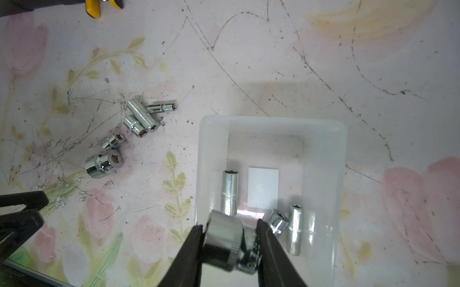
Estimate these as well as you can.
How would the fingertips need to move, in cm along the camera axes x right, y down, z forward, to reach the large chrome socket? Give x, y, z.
(0.1, -0.4, -1.6)
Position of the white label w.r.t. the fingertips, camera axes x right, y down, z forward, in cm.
(4.2, 0.2, 9.9)
